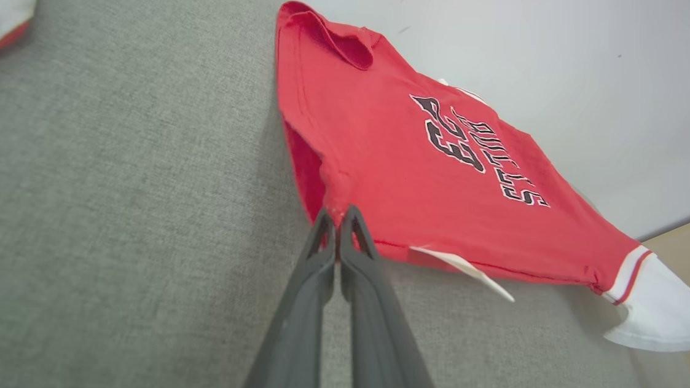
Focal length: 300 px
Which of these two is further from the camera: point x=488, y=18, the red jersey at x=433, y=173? point x=488, y=18
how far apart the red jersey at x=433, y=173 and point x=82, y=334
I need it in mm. about 199mm
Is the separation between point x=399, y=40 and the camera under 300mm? no
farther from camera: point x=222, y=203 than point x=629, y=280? no
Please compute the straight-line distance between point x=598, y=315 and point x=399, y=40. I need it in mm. about 462mm
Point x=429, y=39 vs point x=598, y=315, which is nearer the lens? point x=598, y=315
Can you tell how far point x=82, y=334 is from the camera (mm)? about 83mm
